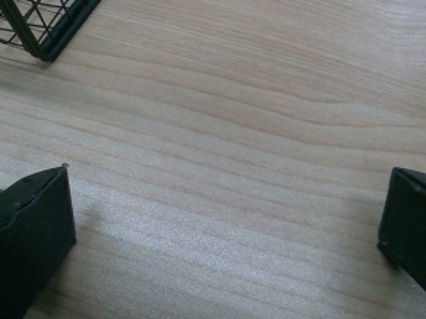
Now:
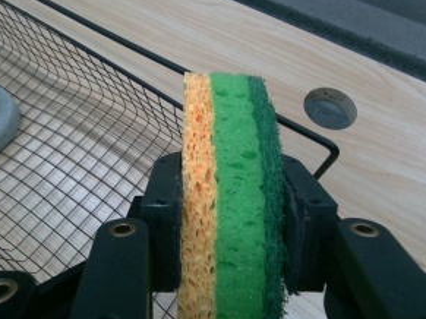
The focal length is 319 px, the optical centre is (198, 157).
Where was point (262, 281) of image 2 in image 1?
moved
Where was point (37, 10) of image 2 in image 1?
out of view
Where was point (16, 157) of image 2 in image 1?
out of view
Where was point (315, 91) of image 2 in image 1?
out of view
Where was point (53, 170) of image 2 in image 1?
out of view
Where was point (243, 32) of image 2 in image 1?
out of view
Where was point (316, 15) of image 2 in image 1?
out of view
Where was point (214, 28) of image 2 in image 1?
out of view
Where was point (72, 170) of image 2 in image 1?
out of view
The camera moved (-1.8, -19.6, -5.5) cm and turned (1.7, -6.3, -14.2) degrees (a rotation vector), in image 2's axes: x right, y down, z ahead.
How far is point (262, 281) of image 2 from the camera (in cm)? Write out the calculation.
Match in image 1: it moved, so can't triangulate
Estimated depth ≈ 6.8 cm
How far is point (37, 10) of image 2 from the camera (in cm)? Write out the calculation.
Match in image 1: out of view, so can't triangulate
Estimated depth ≈ 35.6 cm
